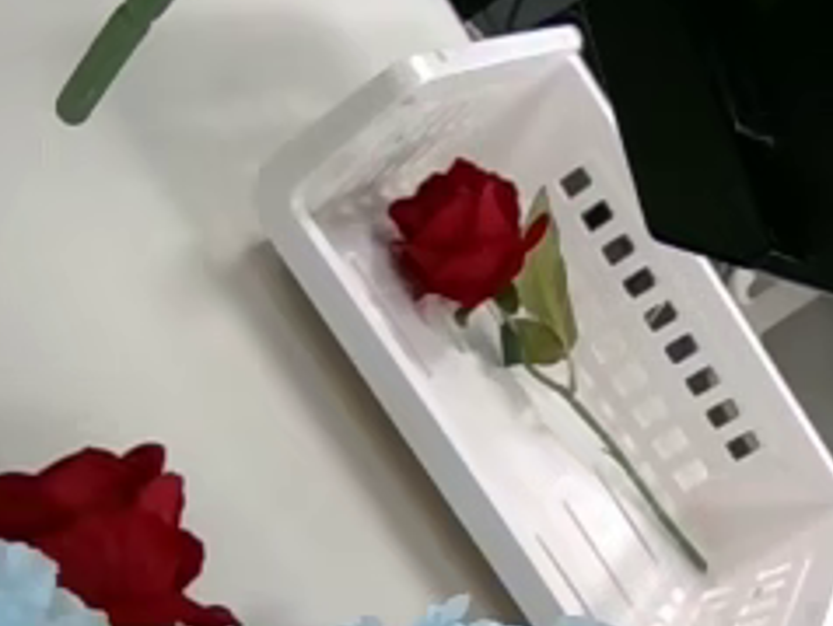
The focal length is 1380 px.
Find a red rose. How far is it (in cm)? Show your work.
Location: (467, 232)
Endpoints: (412, 285), (511, 186)
Size in the image = √((511 - 412)² + (285 - 186)²) = 140 px
True size ≈ 7.7 cm
Distance = focal length · true size / size in the image = 1380 · 7.7 / 140 = 75.9 cm
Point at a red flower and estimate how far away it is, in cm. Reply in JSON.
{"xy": [117, 533], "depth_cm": 43.6}
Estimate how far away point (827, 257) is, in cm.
20.1
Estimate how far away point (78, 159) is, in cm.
60.1
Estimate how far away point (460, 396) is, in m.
0.760
